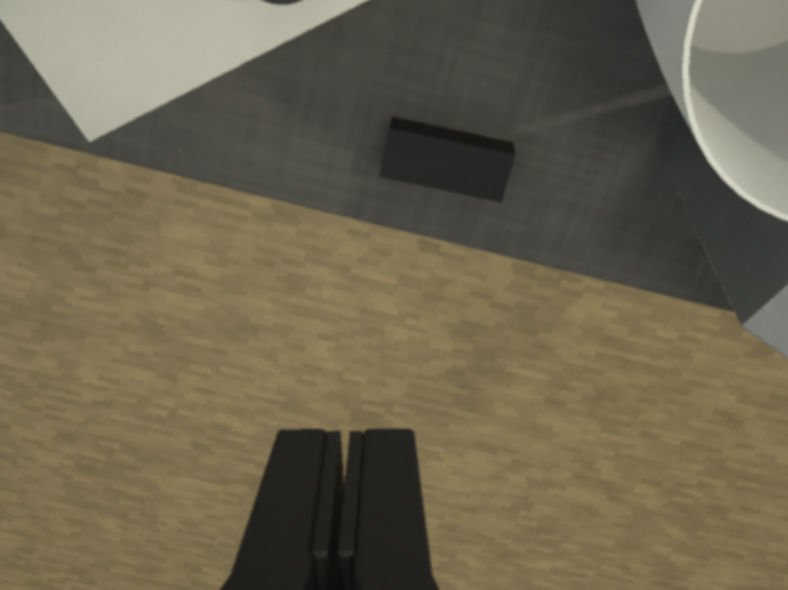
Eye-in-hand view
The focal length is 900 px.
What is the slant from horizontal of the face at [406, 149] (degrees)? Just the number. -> 0
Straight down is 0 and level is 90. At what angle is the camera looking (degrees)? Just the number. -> 33
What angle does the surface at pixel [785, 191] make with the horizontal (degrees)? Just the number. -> 89
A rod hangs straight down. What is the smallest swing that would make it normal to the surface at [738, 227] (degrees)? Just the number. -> 90
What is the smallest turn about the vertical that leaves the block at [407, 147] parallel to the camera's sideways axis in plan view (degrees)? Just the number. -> 11
